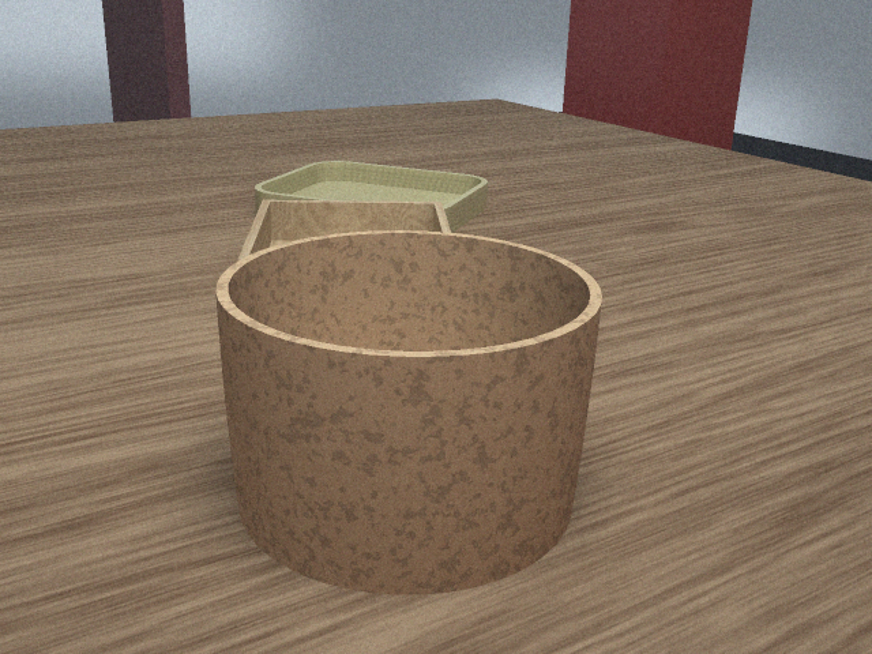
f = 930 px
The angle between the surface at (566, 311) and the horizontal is 89 deg.
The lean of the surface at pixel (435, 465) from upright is 2 deg.
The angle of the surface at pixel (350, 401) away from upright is 1 deg.
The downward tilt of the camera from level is 21 deg.
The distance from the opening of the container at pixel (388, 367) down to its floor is 7 cm.
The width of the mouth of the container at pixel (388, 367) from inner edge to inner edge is 10 cm.
